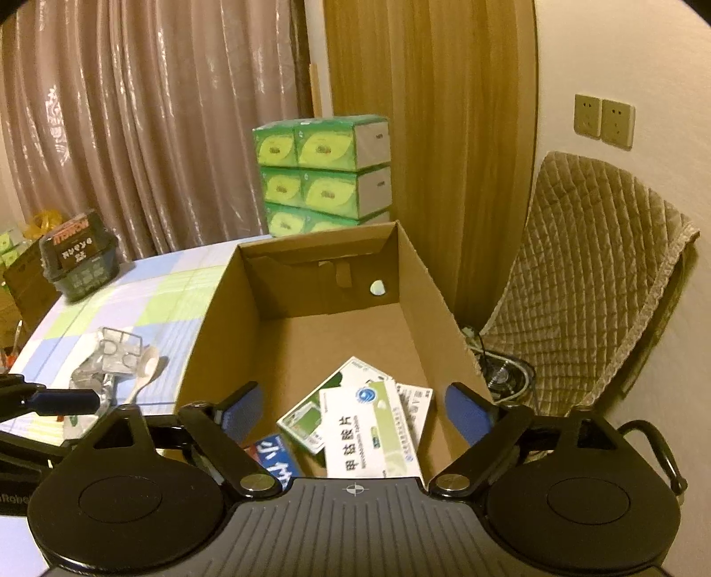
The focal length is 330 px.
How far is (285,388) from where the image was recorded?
36.7 cm

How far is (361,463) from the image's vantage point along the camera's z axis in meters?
0.233

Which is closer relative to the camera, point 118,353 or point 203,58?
point 118,353

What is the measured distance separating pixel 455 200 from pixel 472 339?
14.13 inches

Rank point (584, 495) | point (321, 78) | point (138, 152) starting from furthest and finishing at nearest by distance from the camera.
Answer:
1. point (138, 152)
2. point (321, 78)
3. point (584, 495)

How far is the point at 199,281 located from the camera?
576mm

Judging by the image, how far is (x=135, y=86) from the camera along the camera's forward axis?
960 millimetres

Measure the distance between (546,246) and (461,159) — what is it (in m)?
0.267

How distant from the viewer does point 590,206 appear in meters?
0.478

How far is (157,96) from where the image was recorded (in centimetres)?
104.5

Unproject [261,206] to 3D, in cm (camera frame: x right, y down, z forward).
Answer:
(-41.9, -46.3, 142.8)

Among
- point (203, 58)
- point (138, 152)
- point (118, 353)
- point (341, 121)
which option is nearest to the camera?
point (118, 353)

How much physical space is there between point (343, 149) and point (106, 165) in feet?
4.501

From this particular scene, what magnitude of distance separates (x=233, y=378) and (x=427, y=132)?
599 millimetres

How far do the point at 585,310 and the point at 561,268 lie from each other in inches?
4.26

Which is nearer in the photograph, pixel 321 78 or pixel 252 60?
pixel 321 78

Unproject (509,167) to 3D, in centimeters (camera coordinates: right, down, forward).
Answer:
(37.3, -33.8, 68.6)

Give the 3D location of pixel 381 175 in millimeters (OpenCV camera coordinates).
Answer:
(45, -215, 509)

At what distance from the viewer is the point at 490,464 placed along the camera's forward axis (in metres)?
0.063

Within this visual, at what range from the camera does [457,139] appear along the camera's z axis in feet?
2.077

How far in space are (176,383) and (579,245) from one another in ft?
2.322

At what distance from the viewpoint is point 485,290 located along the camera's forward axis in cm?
89.5

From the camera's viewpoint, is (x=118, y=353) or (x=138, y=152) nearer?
(x=118, y=353)
